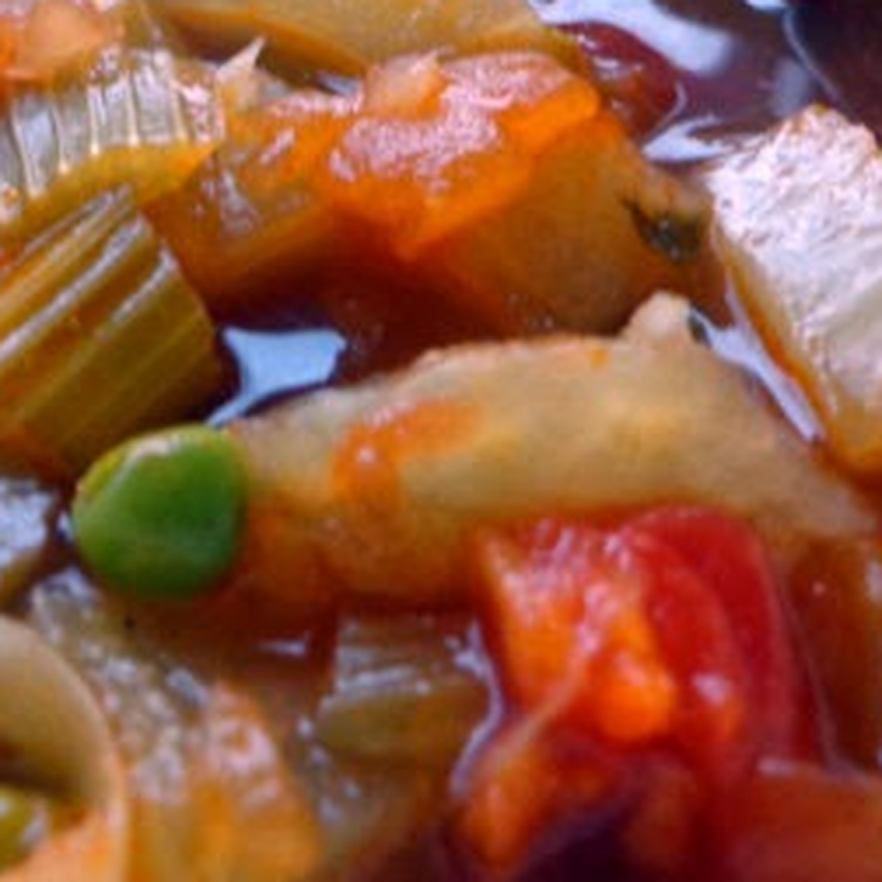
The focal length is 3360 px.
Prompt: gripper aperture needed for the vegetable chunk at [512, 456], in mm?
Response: 14 mm

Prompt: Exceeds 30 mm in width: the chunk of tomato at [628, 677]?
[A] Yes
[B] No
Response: [B]

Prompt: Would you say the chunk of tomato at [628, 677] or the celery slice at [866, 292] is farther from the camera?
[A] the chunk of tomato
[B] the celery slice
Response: [B]

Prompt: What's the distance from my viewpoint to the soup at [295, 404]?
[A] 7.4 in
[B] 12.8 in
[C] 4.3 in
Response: [A]

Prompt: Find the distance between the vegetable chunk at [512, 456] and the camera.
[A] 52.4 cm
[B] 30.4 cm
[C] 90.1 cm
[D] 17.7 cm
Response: [D]

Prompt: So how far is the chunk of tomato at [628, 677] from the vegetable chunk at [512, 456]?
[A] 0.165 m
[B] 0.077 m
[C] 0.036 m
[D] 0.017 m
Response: [D]

